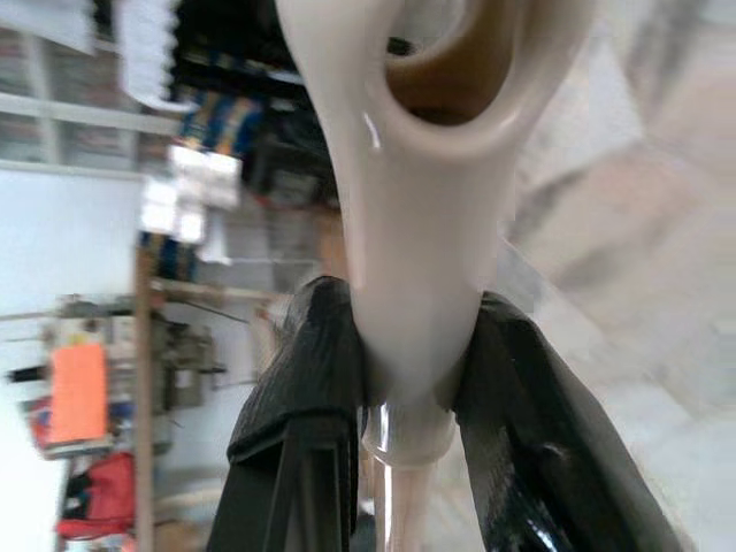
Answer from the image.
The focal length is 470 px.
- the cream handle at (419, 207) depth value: 60 millimetres
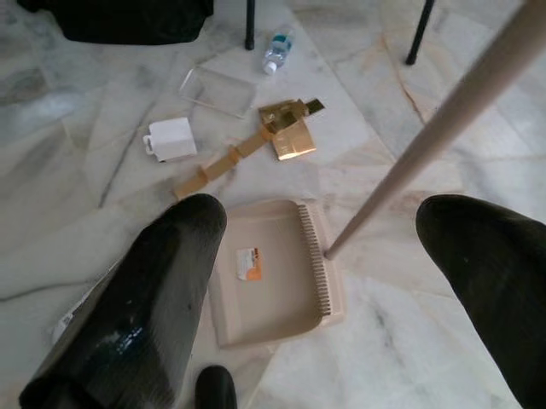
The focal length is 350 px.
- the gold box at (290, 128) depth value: 759 millimetres
